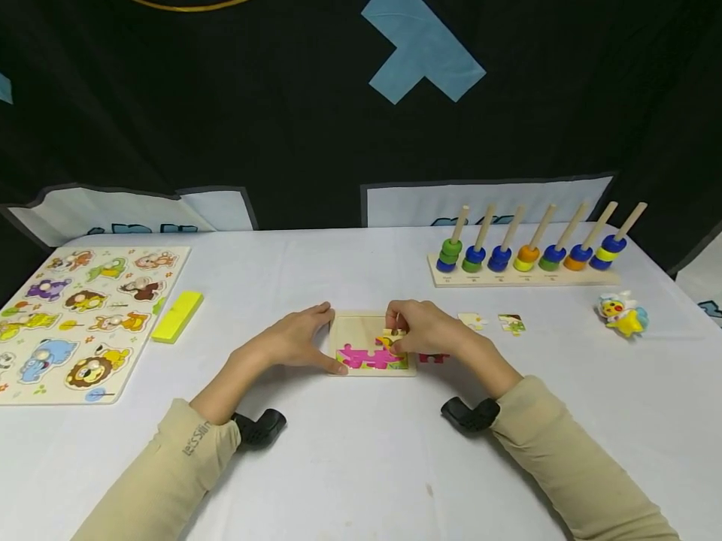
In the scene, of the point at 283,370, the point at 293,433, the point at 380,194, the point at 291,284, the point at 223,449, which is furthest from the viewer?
the point at 380,194

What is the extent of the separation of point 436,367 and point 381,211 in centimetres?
31.7

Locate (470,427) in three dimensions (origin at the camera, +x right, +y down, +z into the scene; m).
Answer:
(0.113, 0.181, 0.380)

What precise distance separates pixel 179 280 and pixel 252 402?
0.26 m

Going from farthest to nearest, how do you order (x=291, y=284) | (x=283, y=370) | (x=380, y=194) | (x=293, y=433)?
(x=380, y=194) > (x=291, y=284) > (x=283, y=370) > (x=293, y=433)

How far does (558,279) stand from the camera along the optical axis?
57.4 cm

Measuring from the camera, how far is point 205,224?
25.07 inches

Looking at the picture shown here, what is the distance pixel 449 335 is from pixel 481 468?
15.1 centimetres

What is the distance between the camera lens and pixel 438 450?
15.10 inches

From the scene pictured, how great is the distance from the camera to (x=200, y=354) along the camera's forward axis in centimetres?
46.2

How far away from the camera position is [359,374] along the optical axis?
0.45 metres

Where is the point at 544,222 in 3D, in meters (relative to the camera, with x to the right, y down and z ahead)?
(0.258, -0.075, 0.522)

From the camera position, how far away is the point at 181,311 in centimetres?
49.8

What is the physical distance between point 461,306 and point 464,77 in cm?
33.9

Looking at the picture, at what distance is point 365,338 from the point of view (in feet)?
1.60

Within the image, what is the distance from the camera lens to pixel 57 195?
0.56 meters

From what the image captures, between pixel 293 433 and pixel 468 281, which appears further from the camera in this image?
pixel 468 281

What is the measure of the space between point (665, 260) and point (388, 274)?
454 millimetres

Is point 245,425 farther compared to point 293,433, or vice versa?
point 293,433

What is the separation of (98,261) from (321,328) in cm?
39.3

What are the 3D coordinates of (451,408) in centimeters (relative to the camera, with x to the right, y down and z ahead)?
(9.7, 16.6, 39.8)

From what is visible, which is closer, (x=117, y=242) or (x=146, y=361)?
(x=146, y=361)

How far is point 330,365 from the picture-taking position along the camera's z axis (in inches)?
17.25
